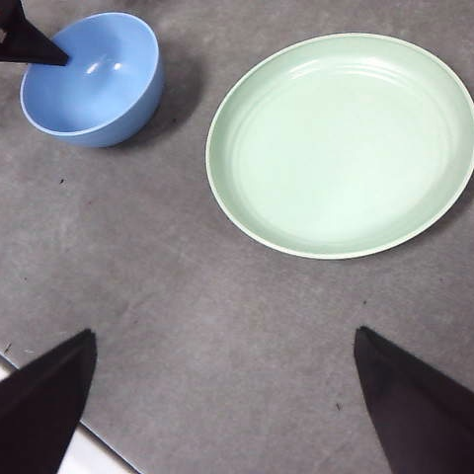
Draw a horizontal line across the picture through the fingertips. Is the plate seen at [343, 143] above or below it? Above.
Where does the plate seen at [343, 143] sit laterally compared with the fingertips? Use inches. Right: 3.7 in.
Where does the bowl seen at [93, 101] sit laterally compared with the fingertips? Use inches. Left: 5.2 in.
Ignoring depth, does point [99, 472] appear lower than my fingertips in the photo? Yes.
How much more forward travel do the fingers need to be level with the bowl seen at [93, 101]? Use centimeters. About 36.3 cm.
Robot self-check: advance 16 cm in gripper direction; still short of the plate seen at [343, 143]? Yes.
